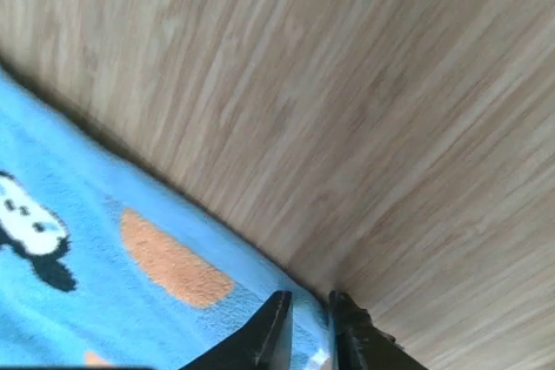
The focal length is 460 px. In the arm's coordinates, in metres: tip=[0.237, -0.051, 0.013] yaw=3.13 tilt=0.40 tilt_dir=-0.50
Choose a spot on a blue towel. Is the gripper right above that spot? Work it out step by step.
Blue towel: at (77, 263)
Spot straight below the gripper: (309, 298)
Offset right in the picture ≈ -0.090 m
Offset up in the picture ≈ -0.006 m (measured in the arm's xy plane; from this camera angle, the point appears above the landing spot)
Picture right, in the arm's axes = (cos(yaw), sin(yaw)) = (cos(3.13), sin(3.13)) = (-1.000, 0.012)
Picture up, in the arm's axes = (-sin(yaw), cos(yaw)) = (-0.012, -1.000)
Move = offset right × picture right + offset up × picture up = -0.090 × (-1.000, 0.012) + (-0.006) × (-0.012, -1.000) = (0.090, 0.005) m
Target = tip + move = (0.237, -0.051) + (0.090, 0.005) = (0.327, -0.046) m
Distance to move = √(0.090² + 0.005²) = 0.090 m
Lined up (within 0.02 m)? 0.090 ≥ 0.02, so no
